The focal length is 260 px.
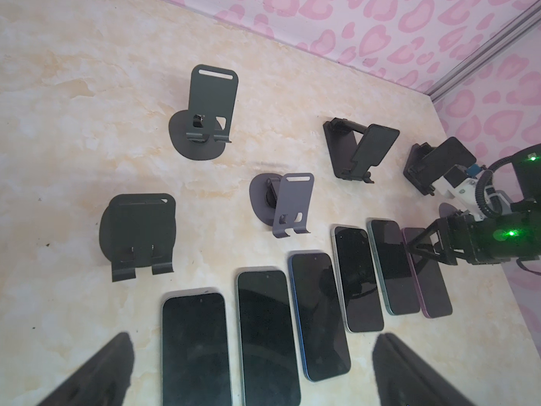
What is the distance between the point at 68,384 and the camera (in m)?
0.06

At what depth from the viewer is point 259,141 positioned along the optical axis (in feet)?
1.40

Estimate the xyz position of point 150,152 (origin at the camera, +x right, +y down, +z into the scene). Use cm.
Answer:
(-16.1, -6.3, 33.4)

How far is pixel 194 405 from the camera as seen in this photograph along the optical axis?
0.26m

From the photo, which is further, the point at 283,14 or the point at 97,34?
the point at 283,14

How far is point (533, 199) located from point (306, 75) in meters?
0.41

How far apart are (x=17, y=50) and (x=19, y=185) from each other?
17.8 centimetres

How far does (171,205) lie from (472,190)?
45.9 centimetres

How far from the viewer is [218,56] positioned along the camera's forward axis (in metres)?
0.46

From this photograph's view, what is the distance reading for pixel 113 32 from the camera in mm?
375

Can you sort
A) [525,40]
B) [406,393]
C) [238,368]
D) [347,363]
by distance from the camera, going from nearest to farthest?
[406,393]
[238,368]
[347,363]
[525,40]

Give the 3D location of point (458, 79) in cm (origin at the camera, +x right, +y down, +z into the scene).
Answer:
(51.7, -32.1, 74.8)

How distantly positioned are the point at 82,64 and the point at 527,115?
90.7cm

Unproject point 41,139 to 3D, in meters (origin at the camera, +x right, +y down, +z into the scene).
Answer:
(-0.266, -0.069, 0.279)

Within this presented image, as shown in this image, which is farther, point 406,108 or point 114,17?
point 406,108

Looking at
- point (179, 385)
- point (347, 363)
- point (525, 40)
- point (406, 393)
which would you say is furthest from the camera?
point (525, 40)

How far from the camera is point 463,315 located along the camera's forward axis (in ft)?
1.63

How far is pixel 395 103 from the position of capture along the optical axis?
2.224 ft

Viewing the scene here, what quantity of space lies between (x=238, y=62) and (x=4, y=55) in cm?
33.0

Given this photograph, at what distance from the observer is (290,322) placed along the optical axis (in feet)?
1.08

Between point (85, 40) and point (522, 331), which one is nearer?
point (85, 40)

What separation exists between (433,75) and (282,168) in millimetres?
616

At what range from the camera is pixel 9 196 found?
0.25 m
